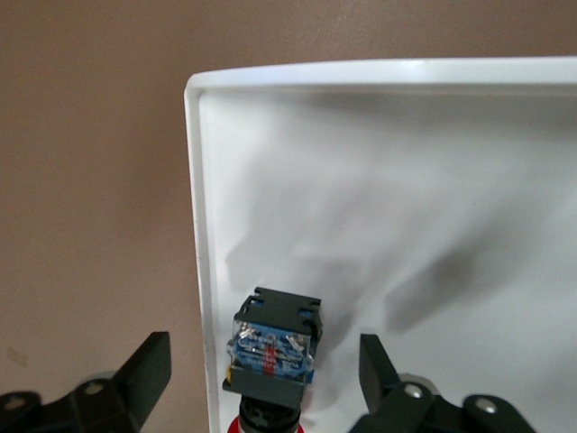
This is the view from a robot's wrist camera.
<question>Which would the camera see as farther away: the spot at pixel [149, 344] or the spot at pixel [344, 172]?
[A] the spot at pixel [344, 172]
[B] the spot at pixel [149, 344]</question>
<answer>[A] the spot at pixel [344, 172]</answer>
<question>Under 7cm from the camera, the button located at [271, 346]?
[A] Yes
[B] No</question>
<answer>[B] No</answer>
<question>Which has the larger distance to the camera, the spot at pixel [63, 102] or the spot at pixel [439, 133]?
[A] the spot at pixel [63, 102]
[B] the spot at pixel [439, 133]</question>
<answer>[A] the spot at pixel [63, 102]</answer>
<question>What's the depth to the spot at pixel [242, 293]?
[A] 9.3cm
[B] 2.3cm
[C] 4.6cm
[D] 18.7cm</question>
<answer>[D] 18.7cm</answer>
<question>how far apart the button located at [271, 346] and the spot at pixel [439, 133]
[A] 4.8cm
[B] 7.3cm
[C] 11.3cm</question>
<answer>[C] 11.3cm</answer>
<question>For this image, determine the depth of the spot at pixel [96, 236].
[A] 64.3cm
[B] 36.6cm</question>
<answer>[B] 36.6cm</answer>
